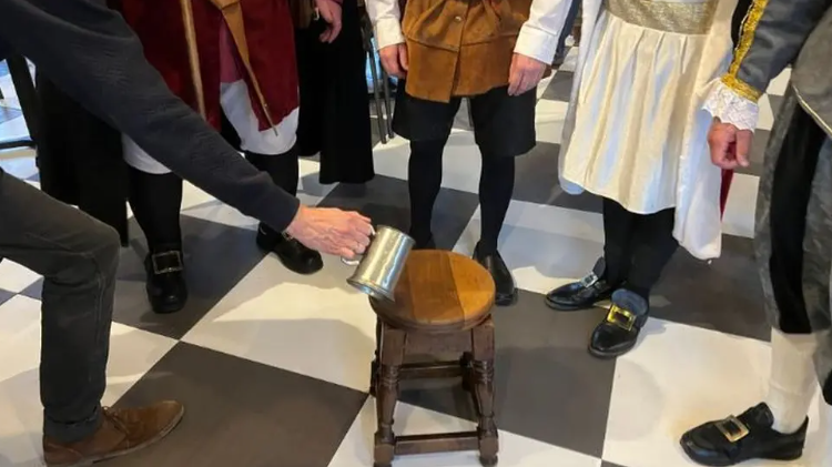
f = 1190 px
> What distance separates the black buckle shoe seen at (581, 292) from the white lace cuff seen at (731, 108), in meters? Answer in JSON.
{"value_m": 1.018}
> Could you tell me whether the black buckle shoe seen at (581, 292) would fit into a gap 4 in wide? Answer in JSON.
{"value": true}
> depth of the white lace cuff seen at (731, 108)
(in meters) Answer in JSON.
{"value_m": 2.783}
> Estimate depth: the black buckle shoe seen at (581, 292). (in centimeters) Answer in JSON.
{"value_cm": 365.3}
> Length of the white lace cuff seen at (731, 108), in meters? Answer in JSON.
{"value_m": 0.131}
